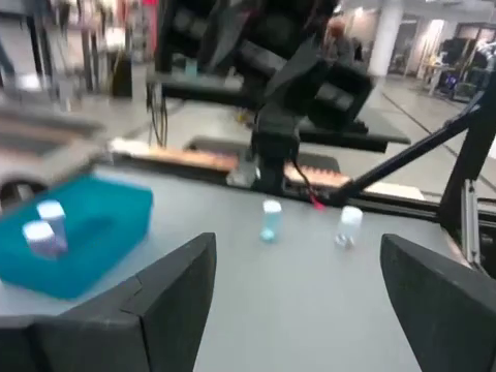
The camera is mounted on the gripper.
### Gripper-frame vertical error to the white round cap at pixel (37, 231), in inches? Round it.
You'd move 5 in down.

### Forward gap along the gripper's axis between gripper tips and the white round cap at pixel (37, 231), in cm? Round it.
Close to 26 cm.

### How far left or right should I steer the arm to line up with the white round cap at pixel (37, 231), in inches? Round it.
Around 11 in left.

